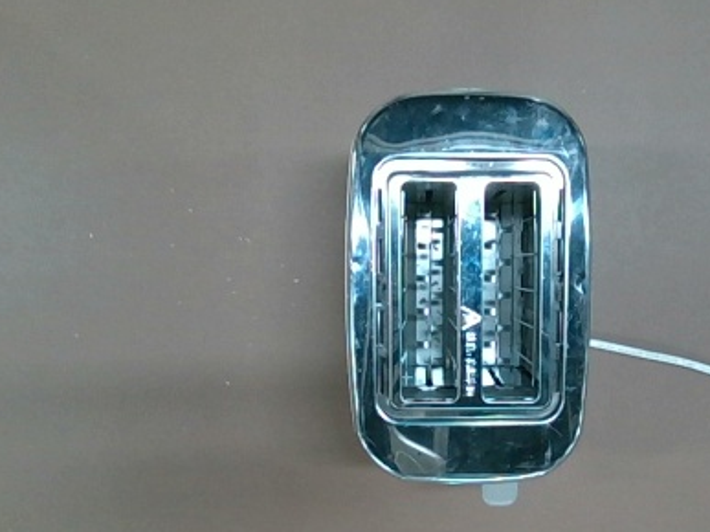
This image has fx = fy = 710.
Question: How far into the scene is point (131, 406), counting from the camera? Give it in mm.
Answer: about 644 millimeters

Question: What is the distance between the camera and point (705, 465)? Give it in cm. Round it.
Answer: about 59 centimeters

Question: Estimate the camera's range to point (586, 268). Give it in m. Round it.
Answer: about 0.44 meters

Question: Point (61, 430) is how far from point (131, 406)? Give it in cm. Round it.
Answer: about 7 centimeters

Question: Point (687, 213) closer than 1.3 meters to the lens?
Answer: yes

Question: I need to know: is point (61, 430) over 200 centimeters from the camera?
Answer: no

